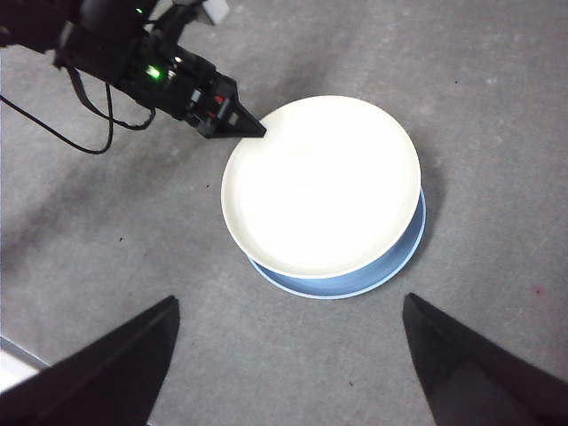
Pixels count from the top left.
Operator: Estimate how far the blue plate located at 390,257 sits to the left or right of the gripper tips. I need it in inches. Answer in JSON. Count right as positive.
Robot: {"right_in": 3.9}
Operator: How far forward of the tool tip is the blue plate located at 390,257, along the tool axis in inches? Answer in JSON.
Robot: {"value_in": 9.7}
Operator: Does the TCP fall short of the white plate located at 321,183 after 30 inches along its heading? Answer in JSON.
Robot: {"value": false}
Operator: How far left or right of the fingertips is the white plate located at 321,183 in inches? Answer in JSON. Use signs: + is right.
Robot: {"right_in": 1.3}
